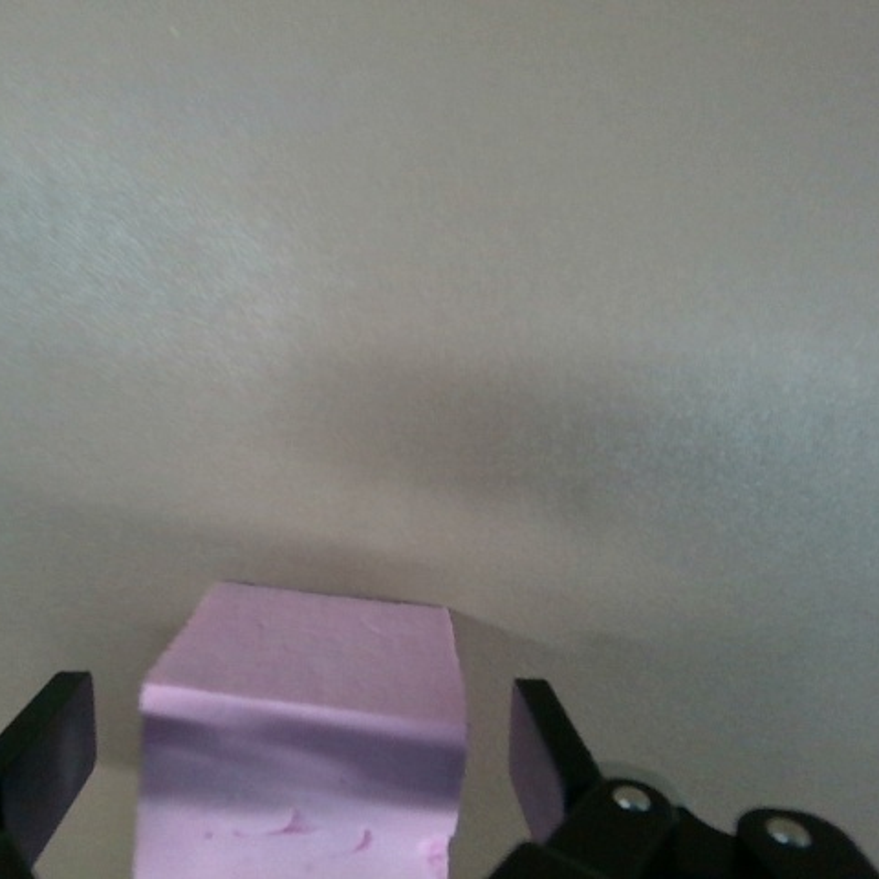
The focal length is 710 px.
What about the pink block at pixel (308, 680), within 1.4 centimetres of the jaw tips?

no

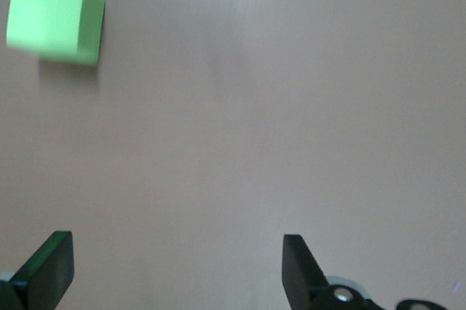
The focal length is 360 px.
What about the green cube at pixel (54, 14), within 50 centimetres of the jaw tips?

yes

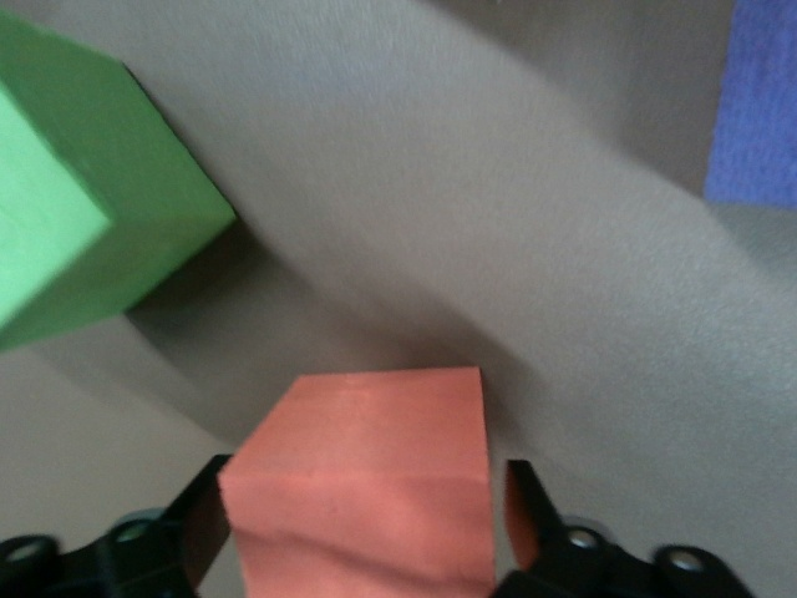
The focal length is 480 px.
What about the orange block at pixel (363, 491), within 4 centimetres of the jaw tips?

no

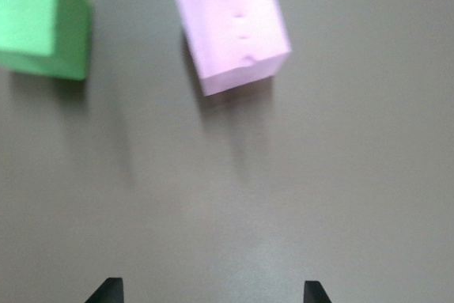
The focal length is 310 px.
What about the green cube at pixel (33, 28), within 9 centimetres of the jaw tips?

no

